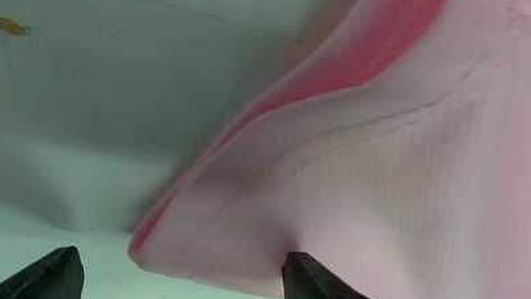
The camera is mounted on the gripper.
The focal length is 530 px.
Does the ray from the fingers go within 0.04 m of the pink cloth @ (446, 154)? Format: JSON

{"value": false}

